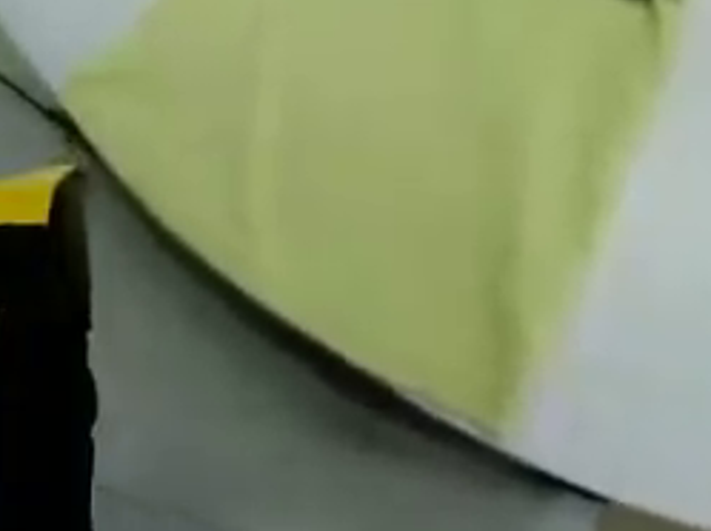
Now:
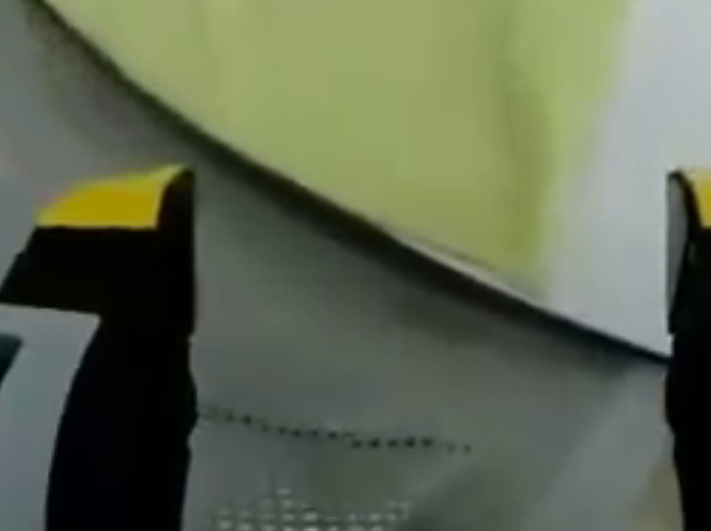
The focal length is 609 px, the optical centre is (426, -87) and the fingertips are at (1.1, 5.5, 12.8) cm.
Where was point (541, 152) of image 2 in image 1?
[518, 354]
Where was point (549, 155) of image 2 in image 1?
[525, 359]
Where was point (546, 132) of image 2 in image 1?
[523, 344]
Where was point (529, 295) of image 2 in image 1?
[499, 444]
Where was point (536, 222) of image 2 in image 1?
[513, 397]
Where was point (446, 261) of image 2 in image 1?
[435, 412]
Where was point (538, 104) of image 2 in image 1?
[518, 323]
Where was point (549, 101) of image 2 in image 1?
[527, 325]
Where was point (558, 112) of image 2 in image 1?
[533, 334]
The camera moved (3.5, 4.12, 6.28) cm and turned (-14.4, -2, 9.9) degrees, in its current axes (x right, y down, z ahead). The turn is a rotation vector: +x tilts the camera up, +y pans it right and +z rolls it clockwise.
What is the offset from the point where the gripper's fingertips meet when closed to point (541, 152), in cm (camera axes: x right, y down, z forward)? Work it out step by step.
In image 1: (518, 354)
Lens distortion: too large to triangulate
Estimated depth ≈ 15.6 cm
Right of the camera ≈ 3.1 cm
Down from the camera ≈ 6.6 cm
Offset = (right, down, depth) - fingertips = (3.1, 6.6, 15.6) - (1.1, 5.5, 12.8) = (2.0, 1.1, 2.8) cm
Between the fingers? no
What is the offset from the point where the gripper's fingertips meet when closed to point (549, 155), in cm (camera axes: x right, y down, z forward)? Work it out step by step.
In image 1: (525, 359)
Lens distortion: too large to triangulate
Estimated depth ≈ 15.4 cm
Right of the camera ≈ 3.3 cm
Down from the camera ≈ 6.6 cm
Offset = (right, down, depth) - fingertips = (3.3, 6.6, 15.4) - (1.1, 5.5, 12.8) = (2.2, 1.1, 2.6) cm
Between the fingers? no
